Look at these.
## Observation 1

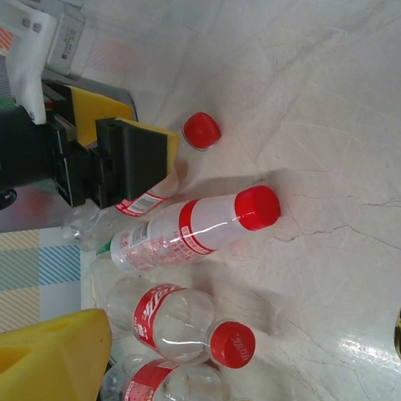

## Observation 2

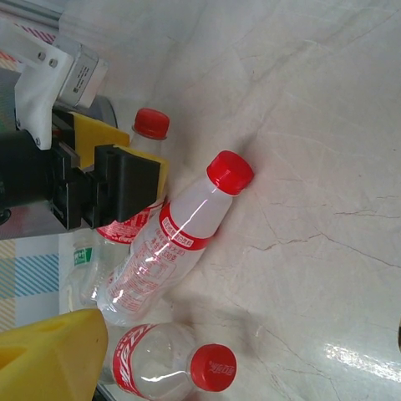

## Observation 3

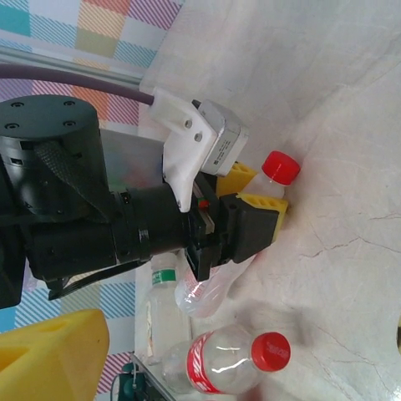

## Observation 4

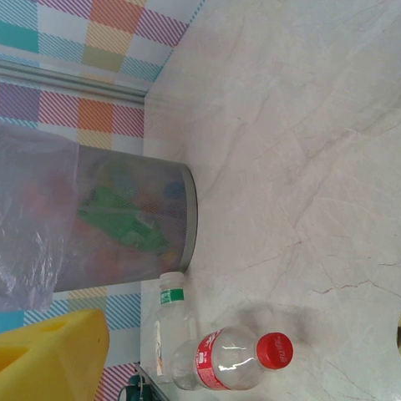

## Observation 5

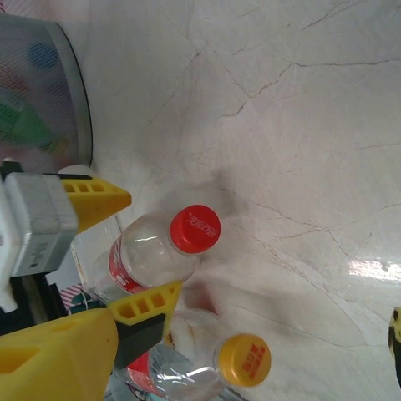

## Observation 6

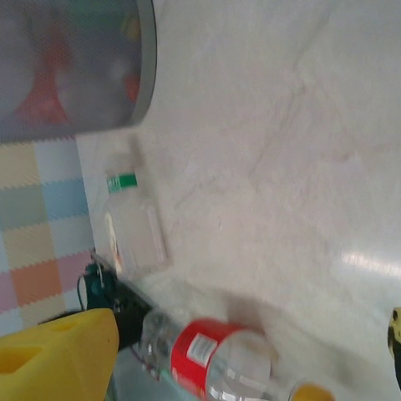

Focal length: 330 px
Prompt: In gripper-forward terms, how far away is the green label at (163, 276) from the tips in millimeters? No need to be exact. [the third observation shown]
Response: 335 mm

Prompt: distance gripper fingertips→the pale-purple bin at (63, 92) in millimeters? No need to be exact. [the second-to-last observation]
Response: 408 mm

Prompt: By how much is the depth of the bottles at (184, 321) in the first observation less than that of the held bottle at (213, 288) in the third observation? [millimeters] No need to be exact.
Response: 75 mm

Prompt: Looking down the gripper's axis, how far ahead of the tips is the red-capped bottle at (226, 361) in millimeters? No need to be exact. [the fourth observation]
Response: 152 mm

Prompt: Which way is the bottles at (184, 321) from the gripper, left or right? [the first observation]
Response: Left

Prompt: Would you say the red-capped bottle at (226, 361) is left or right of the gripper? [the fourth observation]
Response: Left

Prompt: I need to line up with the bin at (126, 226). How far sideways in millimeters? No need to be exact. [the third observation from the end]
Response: 179 mm to the left

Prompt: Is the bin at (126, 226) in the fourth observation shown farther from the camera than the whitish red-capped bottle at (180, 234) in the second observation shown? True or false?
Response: True

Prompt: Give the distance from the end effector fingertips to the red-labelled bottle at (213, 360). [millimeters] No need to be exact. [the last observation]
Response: 197 mm

